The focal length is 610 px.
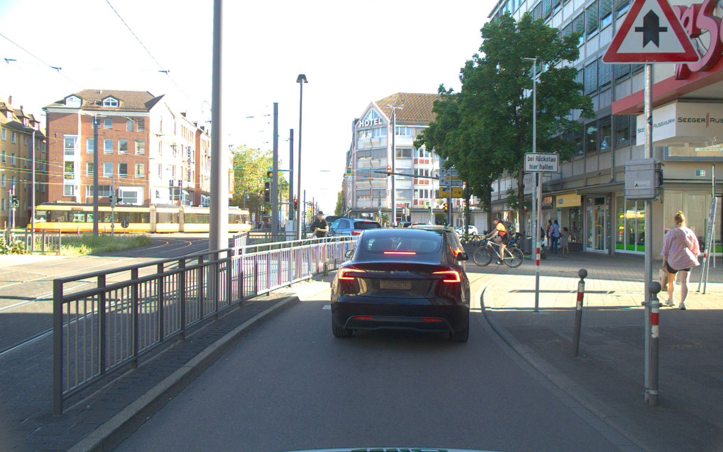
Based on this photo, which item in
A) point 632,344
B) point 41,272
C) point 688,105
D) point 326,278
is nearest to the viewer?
point 632,344

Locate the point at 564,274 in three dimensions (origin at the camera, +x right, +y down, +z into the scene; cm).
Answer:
(600, 151, 1853)

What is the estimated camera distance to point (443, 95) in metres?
45.1

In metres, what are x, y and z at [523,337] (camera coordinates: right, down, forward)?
(2.10, 1.47, 8.17)

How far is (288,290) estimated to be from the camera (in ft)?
40.3

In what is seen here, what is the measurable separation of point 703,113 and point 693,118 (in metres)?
0.18

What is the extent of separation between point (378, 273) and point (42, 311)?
559 centimetres

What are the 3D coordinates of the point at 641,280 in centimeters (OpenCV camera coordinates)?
(779, 157, 1728)

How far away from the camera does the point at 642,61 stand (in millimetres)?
5213

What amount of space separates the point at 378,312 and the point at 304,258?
635 cm

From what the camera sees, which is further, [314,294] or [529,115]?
[529,115]

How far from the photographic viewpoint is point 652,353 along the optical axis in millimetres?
7038

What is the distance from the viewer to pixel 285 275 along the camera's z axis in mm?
12362

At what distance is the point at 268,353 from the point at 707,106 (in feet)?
24.4

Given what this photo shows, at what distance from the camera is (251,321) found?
8.66m

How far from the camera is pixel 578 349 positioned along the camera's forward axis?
7045mm

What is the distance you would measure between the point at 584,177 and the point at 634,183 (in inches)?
364

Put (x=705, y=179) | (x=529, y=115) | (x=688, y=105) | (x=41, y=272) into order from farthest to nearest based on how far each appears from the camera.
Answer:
(x=529, y=115) → (x=705, y=179) → (x=41, y=272) → (x=688, y=105)

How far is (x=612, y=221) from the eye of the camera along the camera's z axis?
3046 cm

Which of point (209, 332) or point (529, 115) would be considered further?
point (529, 115)

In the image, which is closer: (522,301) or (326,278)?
(522,301)

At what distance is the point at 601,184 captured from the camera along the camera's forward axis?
90.0ft

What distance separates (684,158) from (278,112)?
17.8 metres
